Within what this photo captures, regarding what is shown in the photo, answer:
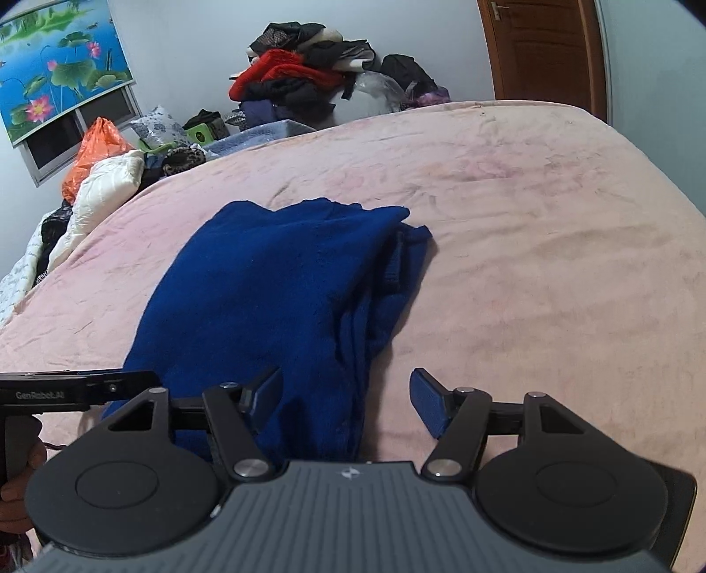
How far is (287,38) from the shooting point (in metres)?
1.51

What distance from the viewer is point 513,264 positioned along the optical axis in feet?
0.72

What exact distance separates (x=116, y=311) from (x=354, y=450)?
0.37 meters

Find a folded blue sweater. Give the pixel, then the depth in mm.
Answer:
[265, 282], 218 mm

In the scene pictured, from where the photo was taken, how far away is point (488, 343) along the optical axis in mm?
180

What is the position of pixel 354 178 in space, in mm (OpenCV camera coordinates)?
(6, -156, 425)

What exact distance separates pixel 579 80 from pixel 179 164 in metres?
2.42

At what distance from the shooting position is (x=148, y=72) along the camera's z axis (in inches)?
80.11

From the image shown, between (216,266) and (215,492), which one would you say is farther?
(216,266)

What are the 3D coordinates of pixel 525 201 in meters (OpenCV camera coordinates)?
(0.168, -0.088, 0.274)

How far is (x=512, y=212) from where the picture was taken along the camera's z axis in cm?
26.7

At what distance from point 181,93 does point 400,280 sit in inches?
129.51

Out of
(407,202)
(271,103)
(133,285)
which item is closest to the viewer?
(407,202)

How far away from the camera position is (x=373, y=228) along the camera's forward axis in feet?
0.76

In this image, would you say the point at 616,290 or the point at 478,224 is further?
the point at 478,224

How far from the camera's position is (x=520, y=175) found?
314 mm

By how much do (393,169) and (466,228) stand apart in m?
0.18

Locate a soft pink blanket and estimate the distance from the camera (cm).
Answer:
(552,247), 21.9 cm

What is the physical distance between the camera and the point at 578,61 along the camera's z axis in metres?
1.37
